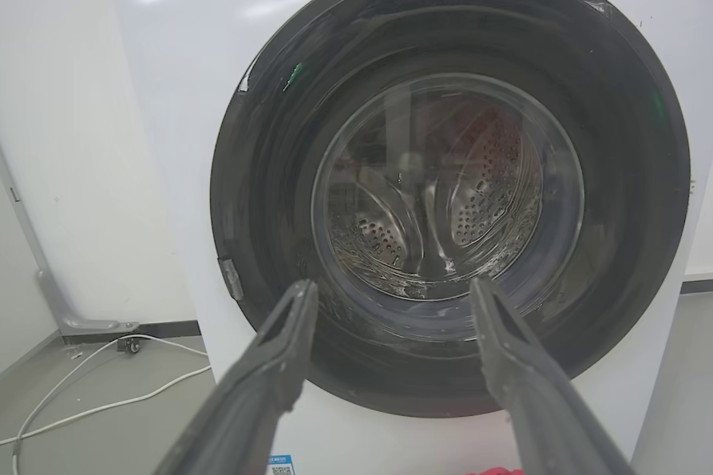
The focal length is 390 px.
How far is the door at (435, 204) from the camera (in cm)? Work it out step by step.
True span ≈ 48.6 cm
Edge pixels: (210, 204), (687, 204)
Apparent span = 687 - 210 = 477 px
Distance from the camera = focal length * true span / apparent span = 390 * 48.6 / 477 = 39.7 cm
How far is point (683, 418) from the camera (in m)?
0.763
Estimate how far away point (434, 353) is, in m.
0.484
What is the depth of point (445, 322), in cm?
51.6
